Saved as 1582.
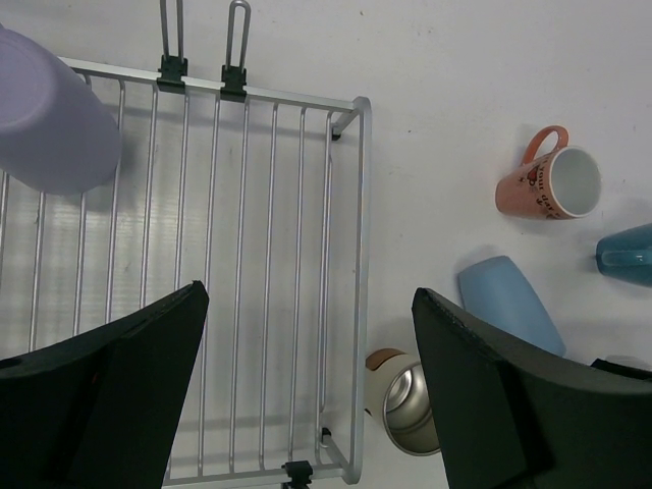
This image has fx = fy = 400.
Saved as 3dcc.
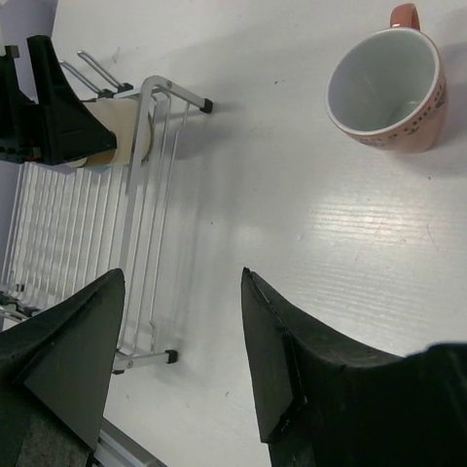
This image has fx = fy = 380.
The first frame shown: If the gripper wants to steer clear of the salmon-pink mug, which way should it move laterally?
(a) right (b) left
b
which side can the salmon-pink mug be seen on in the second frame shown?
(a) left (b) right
b
